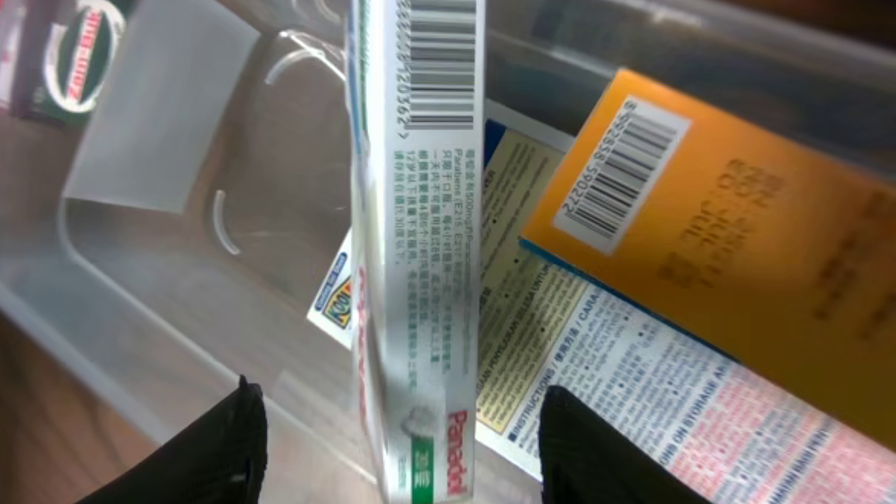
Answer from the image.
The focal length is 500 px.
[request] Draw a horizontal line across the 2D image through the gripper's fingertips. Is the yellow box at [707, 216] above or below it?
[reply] Above
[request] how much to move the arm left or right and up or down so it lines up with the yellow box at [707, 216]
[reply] Right by 5.6 cm, up by 3.8 cm
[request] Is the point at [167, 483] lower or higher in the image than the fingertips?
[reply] Lower
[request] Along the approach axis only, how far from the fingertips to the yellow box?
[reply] Approx. 1.3 cm
